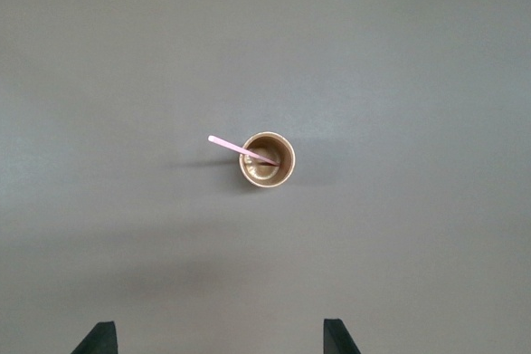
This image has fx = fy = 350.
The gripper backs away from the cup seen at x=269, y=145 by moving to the left.
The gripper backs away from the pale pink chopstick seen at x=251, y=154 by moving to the left.
